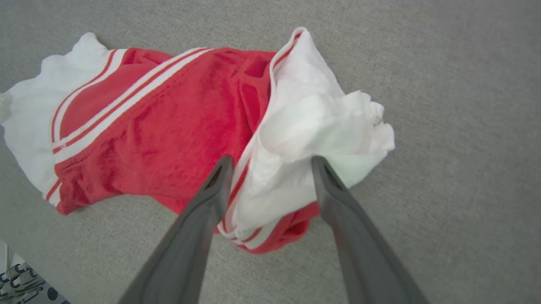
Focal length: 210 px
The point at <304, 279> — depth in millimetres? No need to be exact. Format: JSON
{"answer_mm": 147}
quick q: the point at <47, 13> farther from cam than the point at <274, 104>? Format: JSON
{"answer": true}
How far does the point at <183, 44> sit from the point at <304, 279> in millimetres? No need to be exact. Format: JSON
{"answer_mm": 222}
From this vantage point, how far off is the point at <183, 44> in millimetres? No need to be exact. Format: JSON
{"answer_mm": 188}
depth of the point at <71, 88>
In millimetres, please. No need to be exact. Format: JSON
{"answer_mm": 180}
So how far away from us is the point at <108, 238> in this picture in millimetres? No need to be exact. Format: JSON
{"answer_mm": 171}
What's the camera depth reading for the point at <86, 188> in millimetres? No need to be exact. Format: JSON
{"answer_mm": 156}
